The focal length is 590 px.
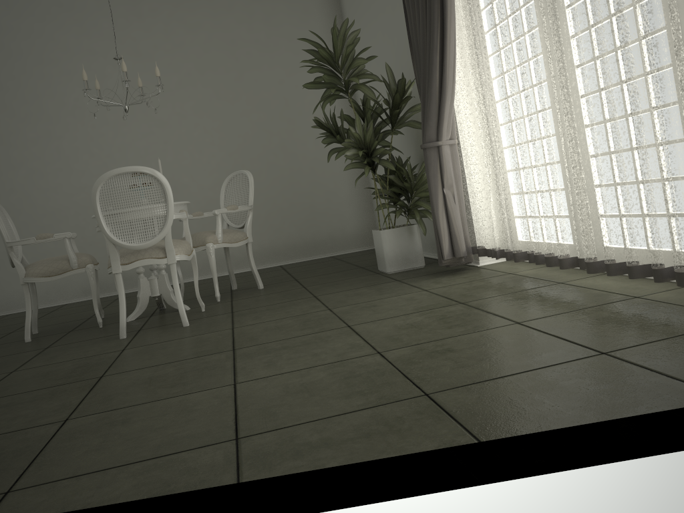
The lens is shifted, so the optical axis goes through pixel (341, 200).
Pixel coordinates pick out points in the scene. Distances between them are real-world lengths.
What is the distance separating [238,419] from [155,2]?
20.2ft

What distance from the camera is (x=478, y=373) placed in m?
1.94

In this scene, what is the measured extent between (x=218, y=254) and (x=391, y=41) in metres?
3.19

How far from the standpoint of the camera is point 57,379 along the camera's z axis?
2875mm

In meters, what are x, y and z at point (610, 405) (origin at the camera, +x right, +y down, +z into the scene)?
(0.69, 0.53, 1.52)

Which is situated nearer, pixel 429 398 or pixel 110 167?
pixel 429 398

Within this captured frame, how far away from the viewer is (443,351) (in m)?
2.27

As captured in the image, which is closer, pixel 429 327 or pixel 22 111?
pixel 429 327

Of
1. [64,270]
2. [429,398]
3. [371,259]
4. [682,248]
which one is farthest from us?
[371,259]

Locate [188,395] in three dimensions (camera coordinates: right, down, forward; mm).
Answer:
(-581, 736, 2226)

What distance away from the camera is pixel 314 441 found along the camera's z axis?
160 centimetres

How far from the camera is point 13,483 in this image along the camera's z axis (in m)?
1.64

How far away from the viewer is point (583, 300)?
2722 millimetres

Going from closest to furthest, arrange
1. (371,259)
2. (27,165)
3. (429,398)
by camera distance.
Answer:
(429,398) < (371,259) < (27,165)

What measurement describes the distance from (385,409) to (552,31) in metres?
2.02

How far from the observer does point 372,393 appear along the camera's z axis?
1916 mm

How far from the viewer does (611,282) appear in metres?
3.02

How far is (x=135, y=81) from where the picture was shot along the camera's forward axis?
22.5 ft

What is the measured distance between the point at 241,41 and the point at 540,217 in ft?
16.1

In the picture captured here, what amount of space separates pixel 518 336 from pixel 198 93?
5542mm

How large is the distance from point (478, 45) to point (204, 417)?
9.00 feet

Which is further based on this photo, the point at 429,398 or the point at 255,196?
the point at 255,196

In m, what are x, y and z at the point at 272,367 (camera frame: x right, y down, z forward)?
(-0.29, 0.69, 2.45)
